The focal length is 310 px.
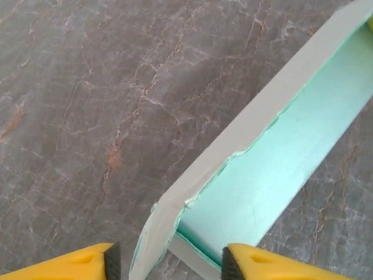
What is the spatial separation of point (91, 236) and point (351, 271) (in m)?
0.180

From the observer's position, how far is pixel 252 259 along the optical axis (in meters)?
0.080

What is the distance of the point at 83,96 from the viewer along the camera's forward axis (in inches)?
10.79

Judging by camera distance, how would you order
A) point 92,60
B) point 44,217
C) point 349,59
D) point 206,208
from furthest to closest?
point 92,60 > point 44,217 > point 349,59 > point 206,208

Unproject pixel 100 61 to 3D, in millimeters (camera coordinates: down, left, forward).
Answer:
(-76, 83, 292)

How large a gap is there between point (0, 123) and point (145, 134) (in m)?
0.132

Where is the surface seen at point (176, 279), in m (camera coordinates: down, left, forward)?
(0.095, 0.007, 0.207)

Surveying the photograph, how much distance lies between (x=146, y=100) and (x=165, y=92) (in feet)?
0.060

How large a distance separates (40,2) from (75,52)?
9.0cm

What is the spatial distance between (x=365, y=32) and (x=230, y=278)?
0.468 ft

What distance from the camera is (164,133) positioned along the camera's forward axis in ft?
0.842

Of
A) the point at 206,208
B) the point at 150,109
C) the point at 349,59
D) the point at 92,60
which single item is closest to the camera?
the point at 206,208

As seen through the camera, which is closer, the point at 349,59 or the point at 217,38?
the point at 349,59

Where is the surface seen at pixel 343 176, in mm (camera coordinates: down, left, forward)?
(28, -119, 239)

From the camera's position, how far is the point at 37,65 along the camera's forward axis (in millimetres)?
291

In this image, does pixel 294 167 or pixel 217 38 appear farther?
pixel 217 38

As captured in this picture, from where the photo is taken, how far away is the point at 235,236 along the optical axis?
0.438 ft

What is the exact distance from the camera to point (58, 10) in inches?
12.78

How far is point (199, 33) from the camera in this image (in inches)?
12.05

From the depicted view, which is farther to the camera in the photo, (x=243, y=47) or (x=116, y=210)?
(x=243, y=47)

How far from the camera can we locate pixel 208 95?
0.273 m

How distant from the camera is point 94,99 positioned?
10.73 inches
